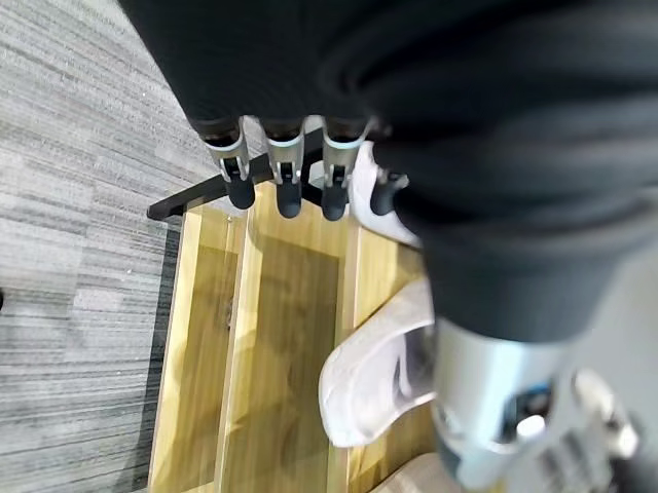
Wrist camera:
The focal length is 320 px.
Checking: how far is the point at (291, 200) from my camera right now? Answer: Approx. 158 mm
For the point at (356, 285) and the point at (31, 293), whose distance to the camera is larger? Answer: The point at (31, 293)
Let me know the depth of the point at (70, 53). Answer: Approx. 520 mm
